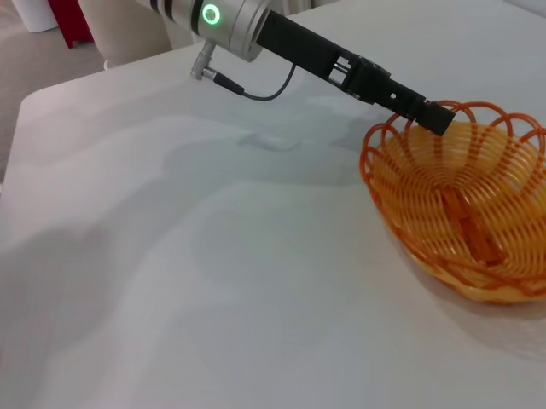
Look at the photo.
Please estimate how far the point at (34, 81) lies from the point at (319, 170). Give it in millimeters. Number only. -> 2091
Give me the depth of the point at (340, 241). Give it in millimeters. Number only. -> 349
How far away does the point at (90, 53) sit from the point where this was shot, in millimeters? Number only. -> 2307
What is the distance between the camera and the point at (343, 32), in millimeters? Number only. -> 629
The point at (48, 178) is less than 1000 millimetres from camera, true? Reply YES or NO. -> YES
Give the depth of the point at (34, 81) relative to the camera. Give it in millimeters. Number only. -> 2162
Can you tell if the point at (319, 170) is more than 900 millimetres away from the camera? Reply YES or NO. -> NO
